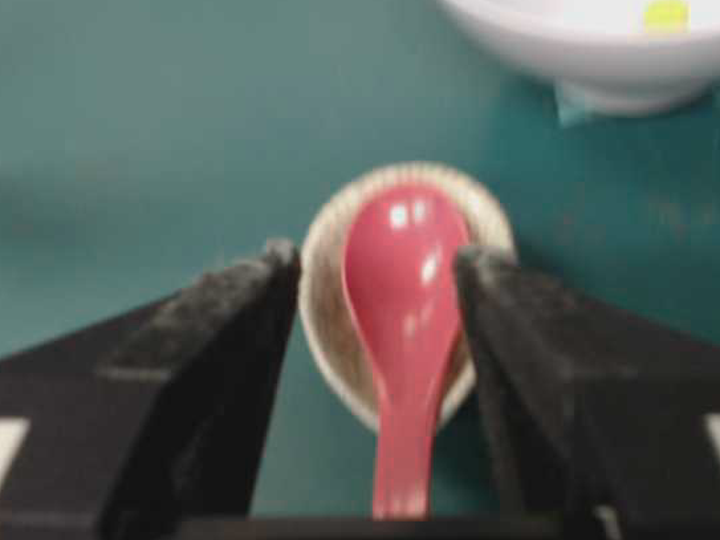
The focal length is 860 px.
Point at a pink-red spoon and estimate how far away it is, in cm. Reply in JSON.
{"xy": [407, 236], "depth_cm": 25.0}
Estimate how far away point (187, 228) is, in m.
0.305
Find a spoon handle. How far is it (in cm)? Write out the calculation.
Position in the image: (407, 426)
Edges: (377, 458), (430, 463)
Apparent size = √((430 - 377)² + (463 - 458)²) = 53 px
Physical size ≈ 1.3 cm
Distance from the camera = focal length × physical size / apparent size = 860 × 1.3 / 53 = 21.1 cm
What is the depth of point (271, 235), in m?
0.294
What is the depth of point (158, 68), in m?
0.379
